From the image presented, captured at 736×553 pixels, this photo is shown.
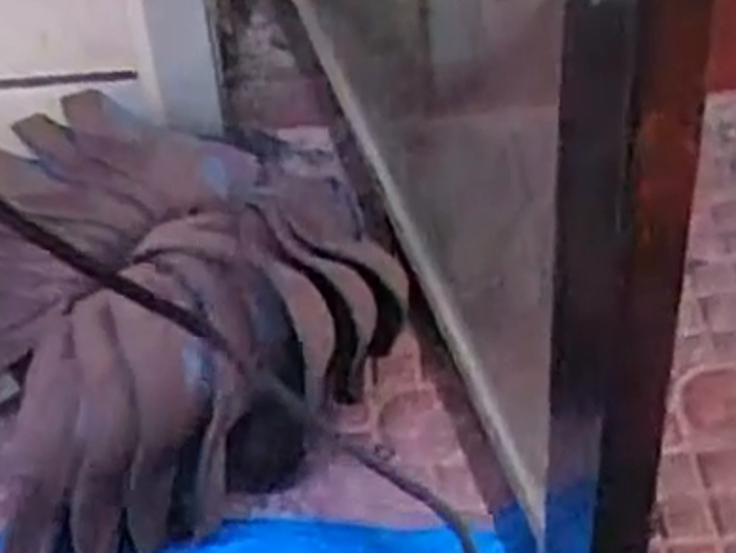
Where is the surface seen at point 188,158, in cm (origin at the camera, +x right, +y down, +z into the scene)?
(-16.8, -11.0, 115.6)

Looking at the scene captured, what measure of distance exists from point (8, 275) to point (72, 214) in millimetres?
93

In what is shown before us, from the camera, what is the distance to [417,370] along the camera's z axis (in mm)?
1117

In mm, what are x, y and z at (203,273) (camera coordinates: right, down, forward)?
(-128, -3, 963)

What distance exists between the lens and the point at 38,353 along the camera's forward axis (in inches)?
38.81

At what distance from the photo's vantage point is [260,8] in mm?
1584

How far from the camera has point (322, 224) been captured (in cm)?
111.7

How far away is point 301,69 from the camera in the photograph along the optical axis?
146.8 cm

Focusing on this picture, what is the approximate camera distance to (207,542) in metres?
0.996

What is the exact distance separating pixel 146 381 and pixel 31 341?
10.1 centimetres

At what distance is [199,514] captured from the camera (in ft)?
3.299

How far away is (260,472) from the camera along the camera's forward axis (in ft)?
3.294

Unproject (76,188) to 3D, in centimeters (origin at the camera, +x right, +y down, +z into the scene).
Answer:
(-25.2, -7.6, 107.0)

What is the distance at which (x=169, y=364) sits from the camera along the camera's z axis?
96.4cm

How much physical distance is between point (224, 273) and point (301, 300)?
2.48 inches
